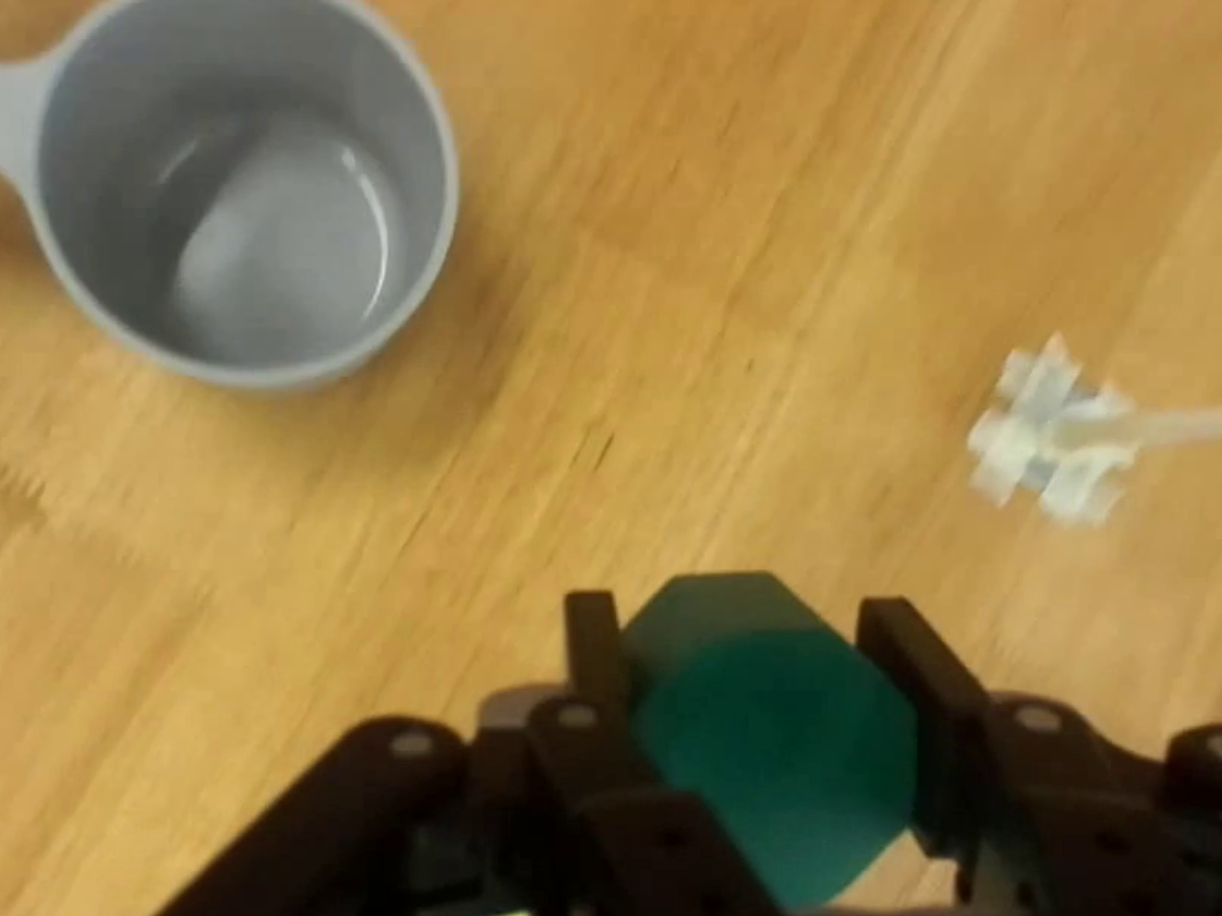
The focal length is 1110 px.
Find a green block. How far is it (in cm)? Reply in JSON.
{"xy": [769, 711], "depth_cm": 14.3}
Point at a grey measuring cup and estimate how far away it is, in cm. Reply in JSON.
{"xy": [220, 136], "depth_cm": 27.7}
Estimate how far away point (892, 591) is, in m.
0.31
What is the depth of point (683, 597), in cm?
17.2
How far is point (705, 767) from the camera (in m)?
0.14
